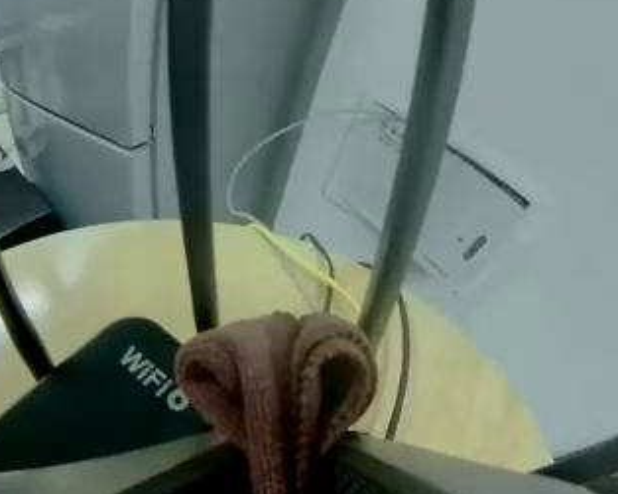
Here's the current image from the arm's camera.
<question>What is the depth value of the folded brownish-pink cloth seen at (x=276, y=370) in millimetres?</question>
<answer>Close to 81 millimeters.</answer>
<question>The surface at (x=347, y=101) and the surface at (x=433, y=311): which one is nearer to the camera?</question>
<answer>The surface at (x=433, y=311) is nearer.</answer>
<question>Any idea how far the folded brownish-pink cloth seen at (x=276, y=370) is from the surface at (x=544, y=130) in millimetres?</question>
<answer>~468 millimeters</answer>
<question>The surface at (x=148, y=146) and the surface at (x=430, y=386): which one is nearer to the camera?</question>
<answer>The surface at (x=430, y=386) is closest.</answer>
